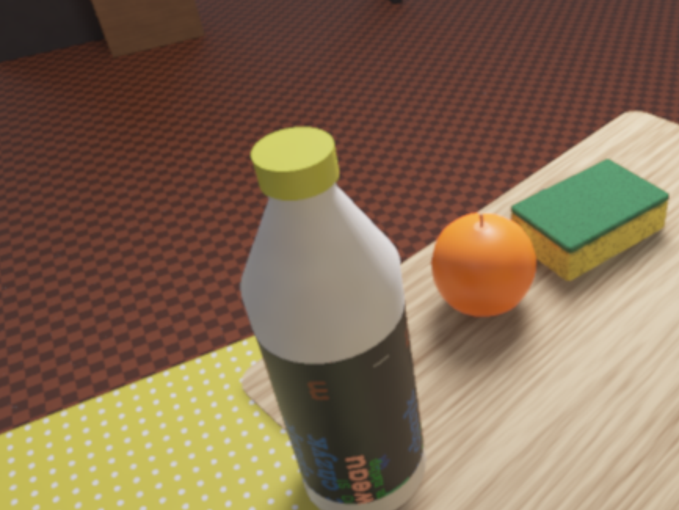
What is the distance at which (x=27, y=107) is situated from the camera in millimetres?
2425

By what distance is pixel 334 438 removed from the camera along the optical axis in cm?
33.3

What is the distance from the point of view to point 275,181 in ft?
0.89

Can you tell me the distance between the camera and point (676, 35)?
225.5 centimetres

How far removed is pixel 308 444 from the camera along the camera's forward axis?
345mm

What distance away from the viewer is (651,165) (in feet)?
1.88

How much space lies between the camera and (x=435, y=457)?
39.6 cm
